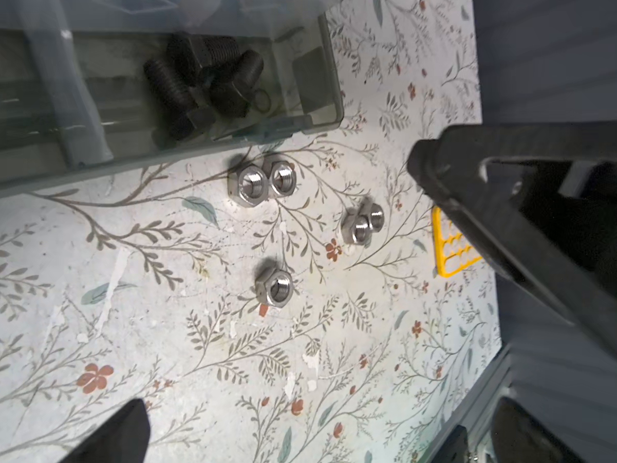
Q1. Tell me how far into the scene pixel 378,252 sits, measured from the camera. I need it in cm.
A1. 33.8

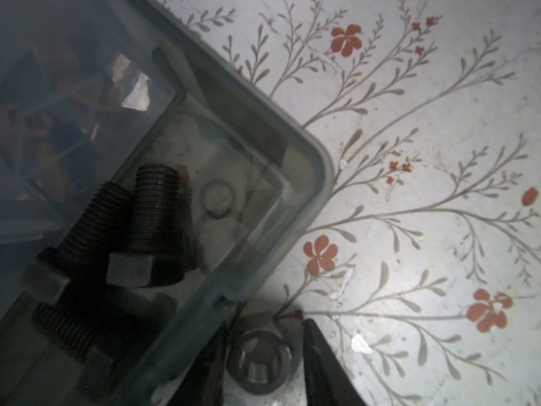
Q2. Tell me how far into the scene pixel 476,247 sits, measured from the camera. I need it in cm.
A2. 10.1

